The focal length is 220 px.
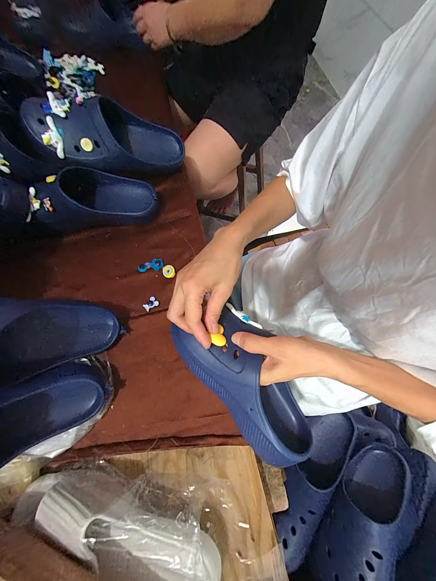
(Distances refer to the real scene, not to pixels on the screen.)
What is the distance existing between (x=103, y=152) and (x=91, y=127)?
40 millimetres

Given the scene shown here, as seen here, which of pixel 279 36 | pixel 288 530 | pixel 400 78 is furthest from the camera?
pixel 279 36

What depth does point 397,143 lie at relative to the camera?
0.708 feet

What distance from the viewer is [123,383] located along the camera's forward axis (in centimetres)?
36.6

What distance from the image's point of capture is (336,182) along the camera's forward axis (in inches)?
11.82

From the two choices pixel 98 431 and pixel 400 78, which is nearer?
pixel 400 78

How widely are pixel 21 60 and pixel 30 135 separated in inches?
11.43

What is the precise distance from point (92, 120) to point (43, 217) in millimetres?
204

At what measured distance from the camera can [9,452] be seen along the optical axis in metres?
0.268

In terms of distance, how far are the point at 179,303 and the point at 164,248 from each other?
221 millimetres

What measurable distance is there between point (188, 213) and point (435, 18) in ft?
1.264

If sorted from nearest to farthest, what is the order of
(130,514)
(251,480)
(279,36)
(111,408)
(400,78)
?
(400,78) < (130,514) < (251,480) < (111,408) < (279,36)

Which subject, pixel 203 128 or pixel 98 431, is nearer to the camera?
pixel 98 431

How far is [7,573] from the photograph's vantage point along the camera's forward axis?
0.681ft

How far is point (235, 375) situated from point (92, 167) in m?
0.475

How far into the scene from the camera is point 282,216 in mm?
363

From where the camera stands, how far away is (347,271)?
298mm

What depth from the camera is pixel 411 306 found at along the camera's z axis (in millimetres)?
213

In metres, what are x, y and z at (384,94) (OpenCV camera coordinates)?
(0.162, -0.191, 0.212)

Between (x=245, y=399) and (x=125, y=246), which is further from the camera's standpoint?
(x=125, y=246)

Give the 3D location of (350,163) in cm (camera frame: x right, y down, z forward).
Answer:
(16.2, -15.4, 26.5)

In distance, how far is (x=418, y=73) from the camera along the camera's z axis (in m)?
0.187

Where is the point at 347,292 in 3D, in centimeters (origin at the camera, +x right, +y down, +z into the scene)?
(18.4, 0.3, 31.1)
